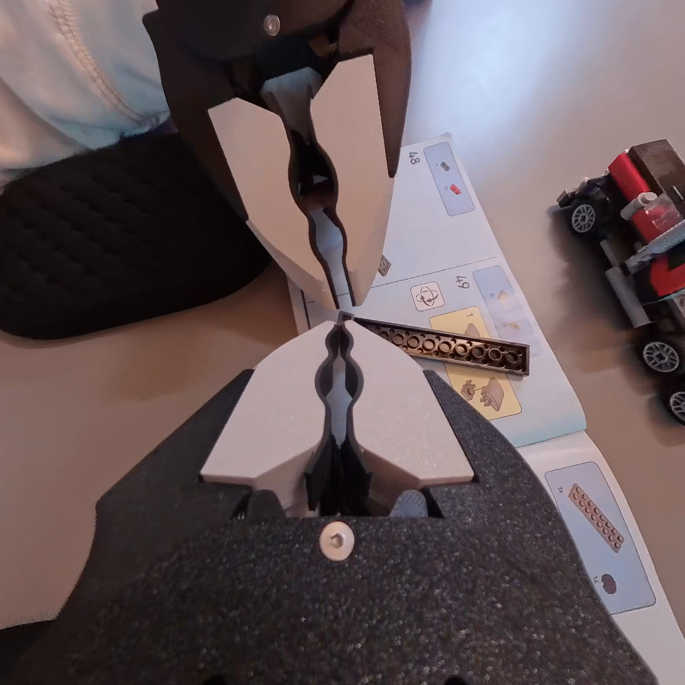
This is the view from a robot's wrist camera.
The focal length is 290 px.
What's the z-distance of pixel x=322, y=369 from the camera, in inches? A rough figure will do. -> 4 in, roughly.
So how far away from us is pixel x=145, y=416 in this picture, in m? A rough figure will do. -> Looks like 0.16 m.
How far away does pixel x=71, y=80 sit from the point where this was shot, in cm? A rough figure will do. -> About 17 cm from the camera.
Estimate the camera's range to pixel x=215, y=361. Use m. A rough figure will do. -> Looks like 0.16 m.
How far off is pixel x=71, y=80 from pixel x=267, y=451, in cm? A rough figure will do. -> About 25 cm, straight-line.
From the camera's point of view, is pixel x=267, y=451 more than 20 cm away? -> No
